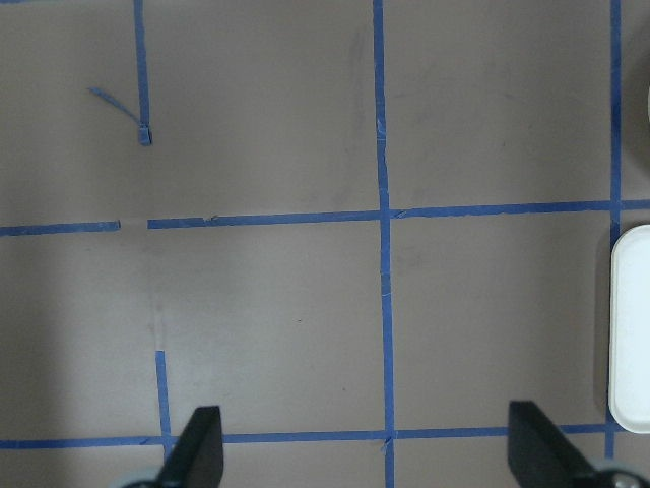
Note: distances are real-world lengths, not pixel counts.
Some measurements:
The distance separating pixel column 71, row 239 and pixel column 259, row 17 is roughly 304 mm.
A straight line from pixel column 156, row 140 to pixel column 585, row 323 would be 489 mm long.
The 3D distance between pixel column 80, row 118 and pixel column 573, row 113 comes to 506 mm.
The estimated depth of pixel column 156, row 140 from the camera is 491 mm.
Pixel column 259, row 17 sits 477 mm from the camera.
